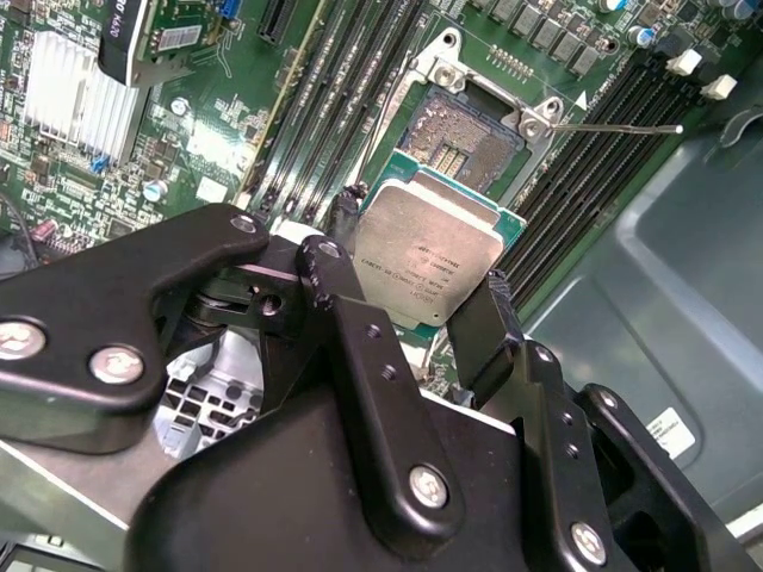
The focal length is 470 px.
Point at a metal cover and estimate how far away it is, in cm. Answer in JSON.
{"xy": [425, 250], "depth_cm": 14.0}
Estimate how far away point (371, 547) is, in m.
0.06
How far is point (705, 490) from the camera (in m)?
0.14
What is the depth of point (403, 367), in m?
0.08
